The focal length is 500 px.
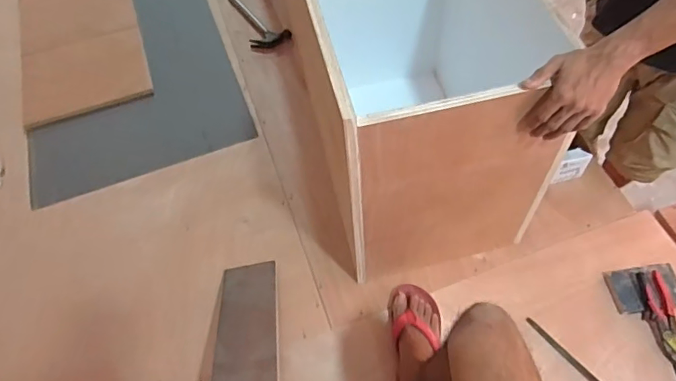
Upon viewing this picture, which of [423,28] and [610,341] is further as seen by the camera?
[423,28]

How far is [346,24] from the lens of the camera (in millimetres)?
1301

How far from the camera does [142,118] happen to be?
4.994ft

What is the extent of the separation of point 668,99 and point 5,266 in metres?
1.573

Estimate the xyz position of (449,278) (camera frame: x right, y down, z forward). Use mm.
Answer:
(262, 204, 1163)

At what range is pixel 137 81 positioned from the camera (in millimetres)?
1603

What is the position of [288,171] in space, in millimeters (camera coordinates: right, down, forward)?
(-130, -51, 1371)

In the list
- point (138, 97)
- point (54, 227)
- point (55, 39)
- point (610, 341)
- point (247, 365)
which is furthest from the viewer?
point (55, 39)

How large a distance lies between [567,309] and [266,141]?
88.9cm

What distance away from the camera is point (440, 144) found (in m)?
0.787

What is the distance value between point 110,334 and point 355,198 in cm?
67.9

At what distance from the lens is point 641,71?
40.93 inches

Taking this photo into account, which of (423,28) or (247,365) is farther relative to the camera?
(423,28)

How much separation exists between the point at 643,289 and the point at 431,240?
1.617 ft

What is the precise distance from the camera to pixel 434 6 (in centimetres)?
132.3

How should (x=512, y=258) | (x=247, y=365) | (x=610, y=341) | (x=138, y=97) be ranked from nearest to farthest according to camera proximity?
(x=247, y=365), (x=610, y=341), (x=512, y=258), (x=138, y=97)

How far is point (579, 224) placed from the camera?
3.958 ft

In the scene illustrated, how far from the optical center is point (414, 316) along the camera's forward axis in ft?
3.542

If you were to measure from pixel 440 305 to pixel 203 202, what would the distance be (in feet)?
2.184

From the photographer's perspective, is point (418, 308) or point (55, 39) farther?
point (55, 39)

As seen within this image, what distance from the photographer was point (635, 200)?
1.732 metres

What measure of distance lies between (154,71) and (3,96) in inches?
23.62

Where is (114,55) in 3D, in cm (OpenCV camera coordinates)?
(-72.2, -44.0, 168.2)
